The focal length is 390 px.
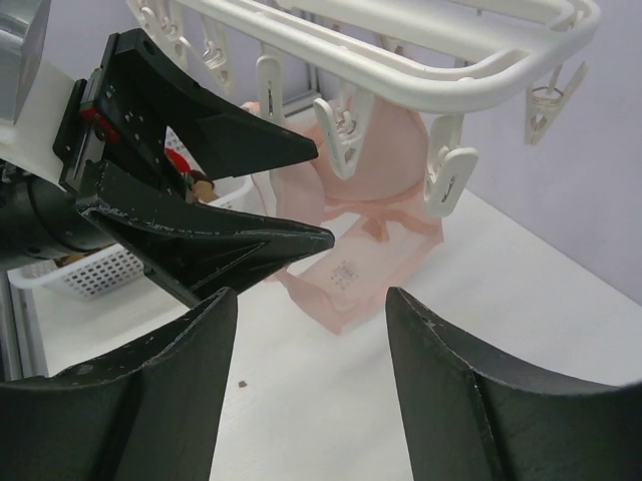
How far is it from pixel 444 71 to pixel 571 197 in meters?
0.479

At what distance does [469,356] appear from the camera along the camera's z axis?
81 millimetres

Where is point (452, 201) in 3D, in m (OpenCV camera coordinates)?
(0.065, -0.021, 0.193)

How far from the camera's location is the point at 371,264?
1.453 feet

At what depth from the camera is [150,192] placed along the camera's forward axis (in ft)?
0.532

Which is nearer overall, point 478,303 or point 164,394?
point 164,394

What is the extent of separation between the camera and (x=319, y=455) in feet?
1.405

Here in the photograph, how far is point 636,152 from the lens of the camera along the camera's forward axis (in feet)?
1.453

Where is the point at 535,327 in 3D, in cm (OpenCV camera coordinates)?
(28.2, 11.0, 51.3)

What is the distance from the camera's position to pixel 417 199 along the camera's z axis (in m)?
0.402

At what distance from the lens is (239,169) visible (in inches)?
10.25

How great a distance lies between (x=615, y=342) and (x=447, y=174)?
47.2 cm

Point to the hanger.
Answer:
[421, 80]

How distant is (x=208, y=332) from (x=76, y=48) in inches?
29.19

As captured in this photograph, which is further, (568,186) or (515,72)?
(568,186)

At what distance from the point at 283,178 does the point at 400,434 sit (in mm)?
320

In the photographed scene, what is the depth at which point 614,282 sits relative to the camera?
0.538m

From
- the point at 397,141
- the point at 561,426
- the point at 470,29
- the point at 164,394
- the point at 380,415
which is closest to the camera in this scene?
the point at 561,426

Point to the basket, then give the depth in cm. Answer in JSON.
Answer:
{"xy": [90, 271], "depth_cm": 52.5}
